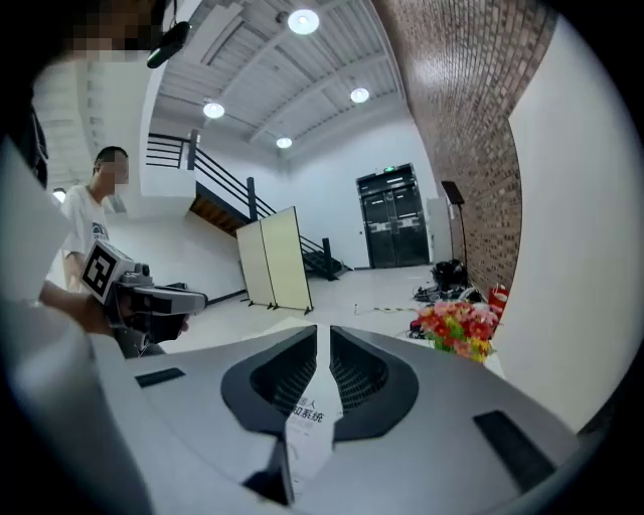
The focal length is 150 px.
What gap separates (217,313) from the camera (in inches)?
116.83

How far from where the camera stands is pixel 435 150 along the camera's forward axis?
2.640m

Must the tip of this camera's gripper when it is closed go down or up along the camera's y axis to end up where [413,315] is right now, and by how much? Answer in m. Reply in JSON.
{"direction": "down", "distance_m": 0.760}

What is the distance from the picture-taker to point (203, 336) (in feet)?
6.455

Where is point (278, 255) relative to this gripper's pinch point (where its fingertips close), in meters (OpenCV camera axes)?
(-0.799, -0.016, 2.630)

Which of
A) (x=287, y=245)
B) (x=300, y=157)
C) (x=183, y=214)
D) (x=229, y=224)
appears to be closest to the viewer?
(x=287, y=245)

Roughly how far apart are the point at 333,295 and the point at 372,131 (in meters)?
5.560

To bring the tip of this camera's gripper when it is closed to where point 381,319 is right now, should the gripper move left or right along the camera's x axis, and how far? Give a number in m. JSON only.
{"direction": "right", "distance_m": 0.815}

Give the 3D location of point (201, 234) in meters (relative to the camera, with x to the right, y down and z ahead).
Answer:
(-3.409, -0.543, 3.628)

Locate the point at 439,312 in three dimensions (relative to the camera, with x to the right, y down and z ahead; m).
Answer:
(0.228, 0.114, 0.240)

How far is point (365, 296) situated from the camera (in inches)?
111.21

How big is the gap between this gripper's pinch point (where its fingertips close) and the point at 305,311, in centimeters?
260.6

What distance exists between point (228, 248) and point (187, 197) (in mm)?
2166

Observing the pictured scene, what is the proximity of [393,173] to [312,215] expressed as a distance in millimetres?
3406

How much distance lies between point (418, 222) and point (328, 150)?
14.087 feet

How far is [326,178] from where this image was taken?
5536 mm

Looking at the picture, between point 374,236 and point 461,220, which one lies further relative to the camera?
point 374,236

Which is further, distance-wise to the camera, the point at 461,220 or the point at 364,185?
the point at 364,185

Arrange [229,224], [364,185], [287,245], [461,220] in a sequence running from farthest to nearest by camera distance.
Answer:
[364,185], [229,224], [287,245], [461,220]

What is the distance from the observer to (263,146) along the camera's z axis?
543.3 cm

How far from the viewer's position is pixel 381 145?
14.058 feet

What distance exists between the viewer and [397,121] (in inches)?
150.11

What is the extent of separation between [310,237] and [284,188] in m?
2.511

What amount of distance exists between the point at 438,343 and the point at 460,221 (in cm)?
322.2

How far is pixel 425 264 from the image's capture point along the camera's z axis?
4.196 m

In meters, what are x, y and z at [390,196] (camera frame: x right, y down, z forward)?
(2.268, -1.883, 4.539)

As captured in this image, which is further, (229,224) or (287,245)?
(229,224)
